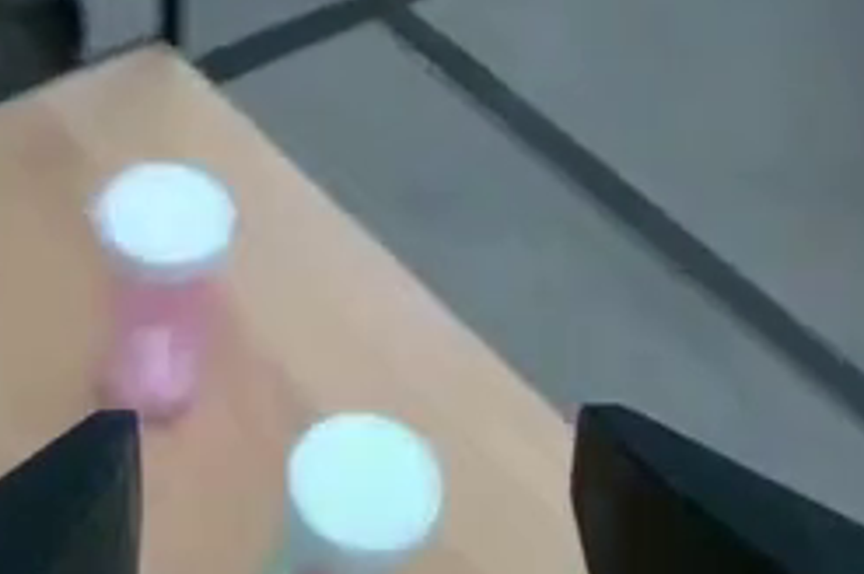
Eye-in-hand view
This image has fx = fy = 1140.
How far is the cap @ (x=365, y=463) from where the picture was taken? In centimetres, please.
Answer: about 19.0 centimetres
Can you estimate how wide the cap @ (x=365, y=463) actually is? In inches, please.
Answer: about 1.0 inches
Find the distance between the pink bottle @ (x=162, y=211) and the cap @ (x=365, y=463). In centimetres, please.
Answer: about 6.6 centimetres
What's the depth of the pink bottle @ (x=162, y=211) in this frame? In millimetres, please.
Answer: about 222 millimetres
